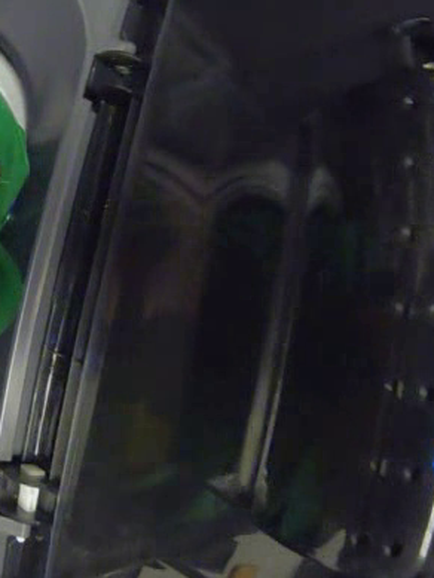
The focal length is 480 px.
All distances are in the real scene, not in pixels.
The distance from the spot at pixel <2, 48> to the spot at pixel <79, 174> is 11.3 cm.
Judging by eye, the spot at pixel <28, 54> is 25.8 cm from the camera.
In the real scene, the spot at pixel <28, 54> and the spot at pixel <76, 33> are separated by 4.8 cm, point to point.
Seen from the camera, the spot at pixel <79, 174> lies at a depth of 26.3 cm.
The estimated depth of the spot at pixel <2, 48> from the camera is 25.4 cm.
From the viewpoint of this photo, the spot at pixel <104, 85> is 26.1 cm away.
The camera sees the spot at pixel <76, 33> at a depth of 24.0 cm.
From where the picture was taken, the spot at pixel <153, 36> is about 28.1 cm away.
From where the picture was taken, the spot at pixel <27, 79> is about 27.0 cm away.
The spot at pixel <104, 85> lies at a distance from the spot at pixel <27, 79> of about 6.8 cm.
